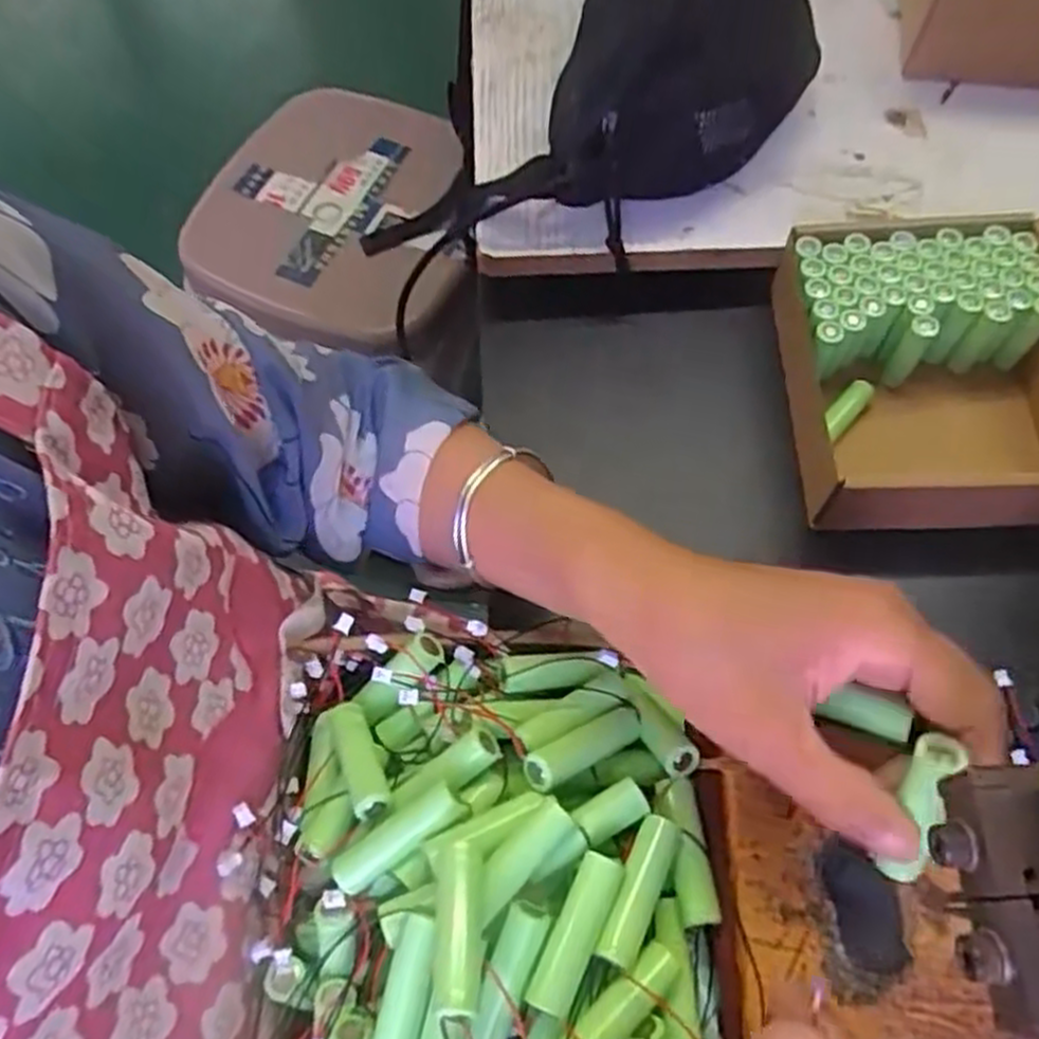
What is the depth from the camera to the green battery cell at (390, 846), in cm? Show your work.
Edges: (335, 883), (453, 794)
Physical size parallel to the image plane ≈ 5.1 cm
Size in the image = √((453 - 335)² + (883 - 794)²) = 148 px
Focal length ≈ 830 px
Depth = focal length · physical size / size in the image = 830 · 5.1 / 148 = 28.6 cm
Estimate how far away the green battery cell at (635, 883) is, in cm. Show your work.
Edges: (664, 817), (612, 965)
Physical size parallel to the image plane ≈ 5.3 cm
Size in the image = √((664 - 612)² + (965 - 817)²) = 157 px
Depth = focal length · physical size / size in the image = 830 · 5.3 / 157 = 28.0 cm
